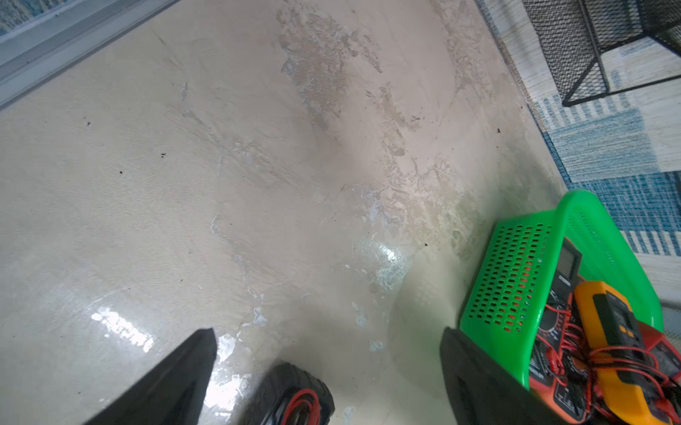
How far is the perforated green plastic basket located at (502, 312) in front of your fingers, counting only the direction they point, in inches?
5.1 inches
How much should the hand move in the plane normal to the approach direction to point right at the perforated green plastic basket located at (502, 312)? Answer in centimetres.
20.0 centimetres to the right; 13.8 centimetres down
